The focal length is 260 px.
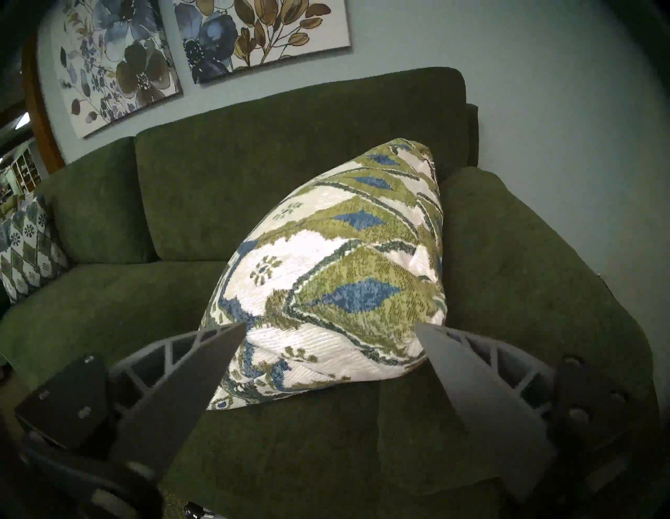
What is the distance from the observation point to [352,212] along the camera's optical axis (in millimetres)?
214

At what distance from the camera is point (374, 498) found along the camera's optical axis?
0.269m

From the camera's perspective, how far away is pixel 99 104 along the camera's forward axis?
0.965 metres

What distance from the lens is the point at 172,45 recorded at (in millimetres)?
808

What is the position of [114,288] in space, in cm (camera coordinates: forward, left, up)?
(73.2, 69.8, -10.1)

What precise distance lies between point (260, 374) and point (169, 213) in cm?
72.0

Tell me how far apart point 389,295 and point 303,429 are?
303 mm

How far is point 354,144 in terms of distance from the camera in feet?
1.885

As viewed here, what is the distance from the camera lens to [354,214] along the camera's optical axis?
0.694ft

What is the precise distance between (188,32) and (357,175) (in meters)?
1.044

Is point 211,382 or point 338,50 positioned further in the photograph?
point 338,50

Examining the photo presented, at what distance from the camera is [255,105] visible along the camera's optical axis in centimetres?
63.1

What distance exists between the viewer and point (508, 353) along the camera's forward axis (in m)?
0.070

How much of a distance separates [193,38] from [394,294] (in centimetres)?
116.6

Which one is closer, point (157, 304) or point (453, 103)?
point (453, 103)

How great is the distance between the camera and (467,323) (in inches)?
9.55

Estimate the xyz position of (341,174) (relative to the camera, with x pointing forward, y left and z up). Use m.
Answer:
(0.286, -0.012, 0.095)

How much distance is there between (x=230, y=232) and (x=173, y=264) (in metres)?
0.268

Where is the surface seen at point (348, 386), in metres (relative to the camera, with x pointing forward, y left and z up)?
(0.392, -0.028, -0.204)

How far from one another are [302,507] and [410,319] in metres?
0.323

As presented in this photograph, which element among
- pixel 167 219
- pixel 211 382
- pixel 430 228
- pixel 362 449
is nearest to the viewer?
pixel 211 382

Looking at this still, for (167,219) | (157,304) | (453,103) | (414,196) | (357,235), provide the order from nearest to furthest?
(357,235), (414,196), (453,103), (157,304), (167,219)

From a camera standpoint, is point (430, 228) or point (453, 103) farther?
point (453, 103)
